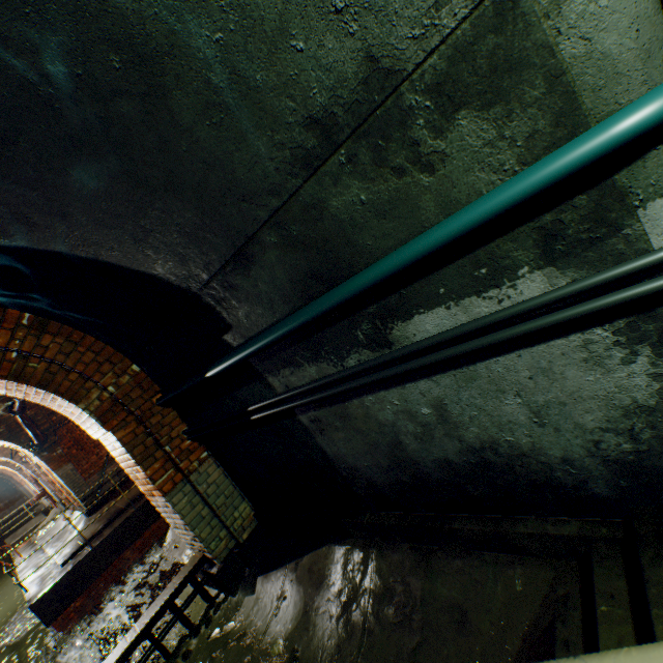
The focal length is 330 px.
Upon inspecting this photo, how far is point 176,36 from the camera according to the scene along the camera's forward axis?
54.6 inches

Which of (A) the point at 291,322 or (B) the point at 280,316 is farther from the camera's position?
(B) the point at 280,316

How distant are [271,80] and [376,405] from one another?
200 centimetres

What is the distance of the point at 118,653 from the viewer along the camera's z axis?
3424 mm

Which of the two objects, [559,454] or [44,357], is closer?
[559,454]

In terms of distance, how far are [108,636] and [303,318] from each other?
1178 centimetres

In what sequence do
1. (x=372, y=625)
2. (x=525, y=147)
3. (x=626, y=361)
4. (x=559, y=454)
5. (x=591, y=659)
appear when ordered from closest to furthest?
(x=591, y=659), (x=525, y=147), (x=626, y=361), (x=559, y=454), (x=372, y=625)

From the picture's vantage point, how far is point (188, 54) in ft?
4.70

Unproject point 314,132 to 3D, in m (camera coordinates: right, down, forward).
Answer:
(-0.08, -0.94, 1.57)

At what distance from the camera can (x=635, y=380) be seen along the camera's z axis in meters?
1.51

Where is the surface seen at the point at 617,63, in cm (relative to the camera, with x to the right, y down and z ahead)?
(94, -88, 108)

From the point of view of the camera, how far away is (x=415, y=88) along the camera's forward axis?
4.36ft

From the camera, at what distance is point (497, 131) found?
130cm

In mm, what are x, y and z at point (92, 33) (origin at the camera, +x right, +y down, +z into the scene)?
(-1002, -1249, 1391)

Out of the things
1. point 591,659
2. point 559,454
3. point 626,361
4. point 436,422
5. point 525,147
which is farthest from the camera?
point 436,422

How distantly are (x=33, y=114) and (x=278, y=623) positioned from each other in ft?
14.6

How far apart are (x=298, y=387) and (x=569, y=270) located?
189 centimetres

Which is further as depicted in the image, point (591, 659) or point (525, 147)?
point (525, 147)

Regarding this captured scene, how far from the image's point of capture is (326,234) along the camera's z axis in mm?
1891

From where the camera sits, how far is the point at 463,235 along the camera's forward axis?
1464 millimetres

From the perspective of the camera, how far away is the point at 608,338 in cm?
149

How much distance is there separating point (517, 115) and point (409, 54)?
18.6 inches

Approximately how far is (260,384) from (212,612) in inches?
126
